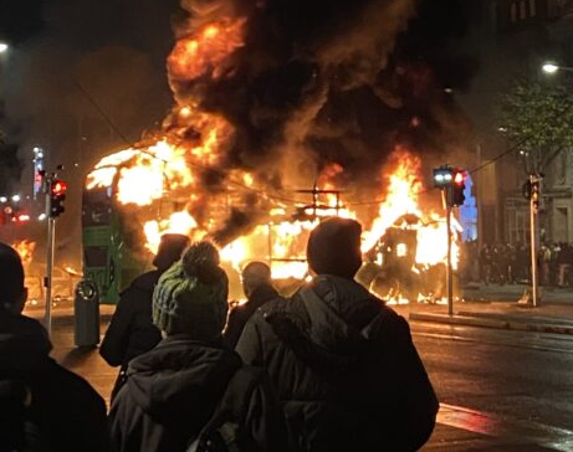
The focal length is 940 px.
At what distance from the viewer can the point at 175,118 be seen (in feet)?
110

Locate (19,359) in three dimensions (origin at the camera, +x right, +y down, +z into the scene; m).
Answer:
(-0.74, 0.37, 2.63)

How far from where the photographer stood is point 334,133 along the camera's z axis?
31.7 metres

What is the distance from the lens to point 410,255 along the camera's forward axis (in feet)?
96.4

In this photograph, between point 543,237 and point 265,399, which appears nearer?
point 265,399

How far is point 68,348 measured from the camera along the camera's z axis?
1763 centimetres

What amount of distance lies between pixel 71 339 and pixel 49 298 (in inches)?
53.2

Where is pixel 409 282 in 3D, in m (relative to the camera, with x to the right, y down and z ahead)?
(3.85, 1.77, 29.21)

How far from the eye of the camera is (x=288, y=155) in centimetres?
3117

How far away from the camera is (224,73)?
3267cm

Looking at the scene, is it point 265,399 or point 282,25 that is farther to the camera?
point 282,25

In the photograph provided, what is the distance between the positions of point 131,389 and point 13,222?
4111 cm

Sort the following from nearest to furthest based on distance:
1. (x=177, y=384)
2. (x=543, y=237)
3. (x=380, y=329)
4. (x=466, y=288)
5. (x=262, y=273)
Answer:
1. (x=177, y=384)
2. (x=380, y=329)
3. (x=262, y=273)
4. (x=466, y=288)
5. (x=543, y=237)

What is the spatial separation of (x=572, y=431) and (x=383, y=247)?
784 inches

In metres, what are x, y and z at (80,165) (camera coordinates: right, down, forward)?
(-11.05, -3.24, 50.59)

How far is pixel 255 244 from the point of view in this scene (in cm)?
3113

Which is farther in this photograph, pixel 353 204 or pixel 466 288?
pixel 466 288

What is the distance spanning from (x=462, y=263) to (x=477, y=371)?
2612cm

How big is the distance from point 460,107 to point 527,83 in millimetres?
10697

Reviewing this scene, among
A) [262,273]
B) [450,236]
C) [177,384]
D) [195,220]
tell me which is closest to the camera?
[177,384]

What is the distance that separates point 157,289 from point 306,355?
0.59 m

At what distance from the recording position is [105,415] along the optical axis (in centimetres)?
276

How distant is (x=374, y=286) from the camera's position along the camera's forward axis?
93.8 ft
